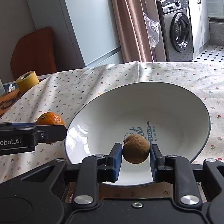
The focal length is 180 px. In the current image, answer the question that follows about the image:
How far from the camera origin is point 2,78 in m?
1.202

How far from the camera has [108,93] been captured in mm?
329

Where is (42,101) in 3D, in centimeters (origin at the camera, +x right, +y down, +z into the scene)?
(-18.3, -2.5, 44.7)

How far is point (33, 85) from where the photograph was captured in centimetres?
57.1

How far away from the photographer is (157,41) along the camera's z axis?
1453 mm

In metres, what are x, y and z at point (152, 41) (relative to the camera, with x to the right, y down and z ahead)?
(0.327, -0.595, 1.418)

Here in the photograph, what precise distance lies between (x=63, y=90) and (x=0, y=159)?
25.6 centimetres

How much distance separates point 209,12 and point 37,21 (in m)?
2.379

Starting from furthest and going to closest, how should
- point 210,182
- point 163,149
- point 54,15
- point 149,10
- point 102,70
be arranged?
point 149,10 → point 54,15 → point 102,70 → point 163,149 → point 210,182

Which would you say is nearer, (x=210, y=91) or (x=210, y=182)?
(x=210, y=182)

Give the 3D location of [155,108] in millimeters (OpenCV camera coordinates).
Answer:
(72, -6, 297)

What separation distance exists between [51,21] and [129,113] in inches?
40.50

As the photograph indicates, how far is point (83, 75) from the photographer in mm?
533

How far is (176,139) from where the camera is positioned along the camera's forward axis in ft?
0.783

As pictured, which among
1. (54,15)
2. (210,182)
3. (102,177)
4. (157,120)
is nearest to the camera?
(210,182)

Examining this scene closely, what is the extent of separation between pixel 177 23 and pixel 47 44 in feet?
4.174

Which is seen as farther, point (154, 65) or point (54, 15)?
point (54, 15)

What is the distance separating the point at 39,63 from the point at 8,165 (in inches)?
37.30

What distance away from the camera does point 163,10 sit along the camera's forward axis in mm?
1393

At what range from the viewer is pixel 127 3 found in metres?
1.059

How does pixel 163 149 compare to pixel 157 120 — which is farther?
pixel 157 120

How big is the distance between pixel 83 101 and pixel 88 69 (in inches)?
7.59

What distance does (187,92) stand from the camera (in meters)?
0.267
